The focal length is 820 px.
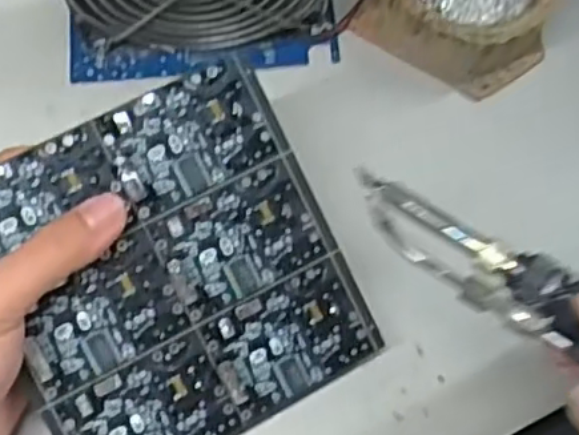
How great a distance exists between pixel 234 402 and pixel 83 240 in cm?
9.4

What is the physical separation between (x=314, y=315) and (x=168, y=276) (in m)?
0.06

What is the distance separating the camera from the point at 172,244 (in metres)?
0.33

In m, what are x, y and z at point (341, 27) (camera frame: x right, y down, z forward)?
(0.026, -0.097, 0.413)

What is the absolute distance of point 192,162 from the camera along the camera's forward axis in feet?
1.09

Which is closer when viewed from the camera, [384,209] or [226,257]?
[384,209]

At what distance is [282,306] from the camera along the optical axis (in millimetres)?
344

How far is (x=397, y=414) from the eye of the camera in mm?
361

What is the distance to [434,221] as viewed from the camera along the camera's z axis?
30.3cm

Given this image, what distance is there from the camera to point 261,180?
33.9cm

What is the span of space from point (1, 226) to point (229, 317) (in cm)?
9.8

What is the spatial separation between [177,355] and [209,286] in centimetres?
3.1

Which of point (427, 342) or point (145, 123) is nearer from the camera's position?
point (145, 123)

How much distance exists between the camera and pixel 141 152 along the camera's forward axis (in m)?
0.33

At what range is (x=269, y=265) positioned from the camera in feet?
1.12

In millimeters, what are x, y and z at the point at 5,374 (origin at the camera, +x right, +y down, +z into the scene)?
(-106, 59, 307)

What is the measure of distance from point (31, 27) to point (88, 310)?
0.17m

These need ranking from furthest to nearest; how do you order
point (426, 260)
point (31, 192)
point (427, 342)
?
point (427, 342) > point (31, 192) > point (426, 260)

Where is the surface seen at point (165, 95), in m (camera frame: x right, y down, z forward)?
(-0.050, -0.050, 0.329)

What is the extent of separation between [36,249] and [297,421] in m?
0.14

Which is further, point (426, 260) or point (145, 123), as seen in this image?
point (145, 123)

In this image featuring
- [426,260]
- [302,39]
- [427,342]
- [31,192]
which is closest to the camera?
[426,260]

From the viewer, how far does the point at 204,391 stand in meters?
0.34
